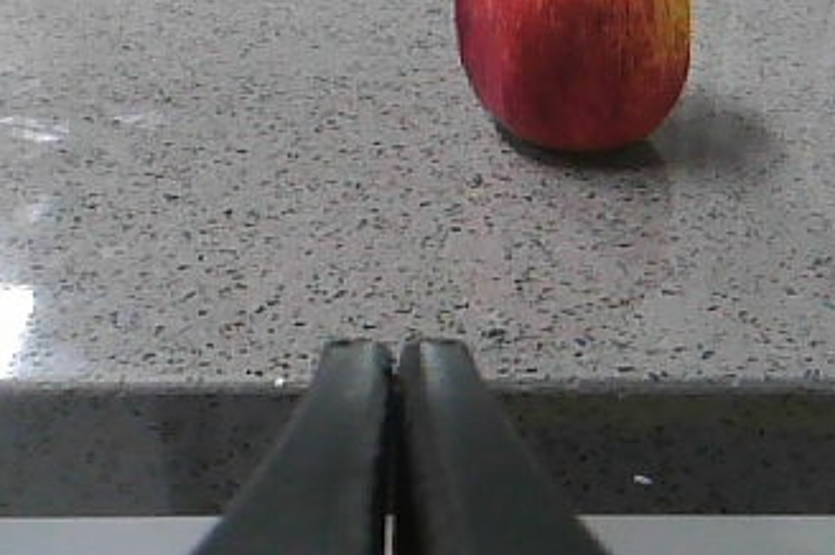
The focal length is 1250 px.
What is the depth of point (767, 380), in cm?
28.7
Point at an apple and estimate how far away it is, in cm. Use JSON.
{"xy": [576, 29], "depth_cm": 35.2}
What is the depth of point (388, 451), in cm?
9.9
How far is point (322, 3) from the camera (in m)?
0.494
